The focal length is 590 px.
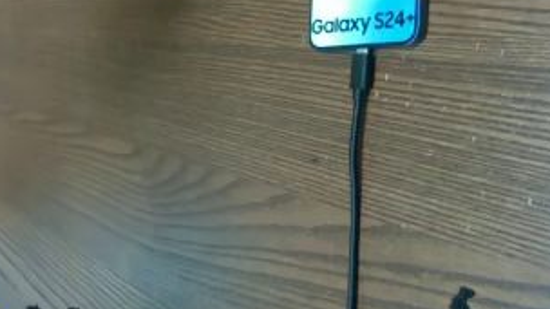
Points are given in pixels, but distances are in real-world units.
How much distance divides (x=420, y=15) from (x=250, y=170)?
0.159 meters

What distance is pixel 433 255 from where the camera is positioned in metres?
0.304

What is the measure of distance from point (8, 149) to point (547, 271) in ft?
2.070

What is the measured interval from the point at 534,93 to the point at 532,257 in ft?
0.244

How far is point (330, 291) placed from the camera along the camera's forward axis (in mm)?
353

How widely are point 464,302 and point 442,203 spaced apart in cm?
4.9

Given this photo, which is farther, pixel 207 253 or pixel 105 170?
pixel 105 170

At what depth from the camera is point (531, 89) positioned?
26.7cm

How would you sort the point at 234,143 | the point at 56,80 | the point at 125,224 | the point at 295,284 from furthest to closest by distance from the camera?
the point at 56,80
the point at 125,224
the point at 234,143
the point at 295,284

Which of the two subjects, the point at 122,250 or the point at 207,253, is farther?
the point at 122,250

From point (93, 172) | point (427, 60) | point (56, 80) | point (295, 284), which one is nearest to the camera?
point (427, 60)

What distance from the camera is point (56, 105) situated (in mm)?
609

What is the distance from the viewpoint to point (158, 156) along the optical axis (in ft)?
1.570

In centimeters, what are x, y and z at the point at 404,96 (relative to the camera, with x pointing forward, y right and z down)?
(31.4, 6.9, -3.1)

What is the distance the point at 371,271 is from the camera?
0.331m

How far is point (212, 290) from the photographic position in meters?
0.432

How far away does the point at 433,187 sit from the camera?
0.303 m

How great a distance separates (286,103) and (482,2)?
13.7 cm

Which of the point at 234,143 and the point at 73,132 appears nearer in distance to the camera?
the point at 234,143

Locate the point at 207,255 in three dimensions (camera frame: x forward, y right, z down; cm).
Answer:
(43.6, -5.0, 7.4)

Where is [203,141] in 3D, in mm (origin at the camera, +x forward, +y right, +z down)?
(435, -53, -10)

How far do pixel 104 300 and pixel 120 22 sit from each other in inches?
10.05

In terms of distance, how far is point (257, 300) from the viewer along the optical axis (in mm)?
399
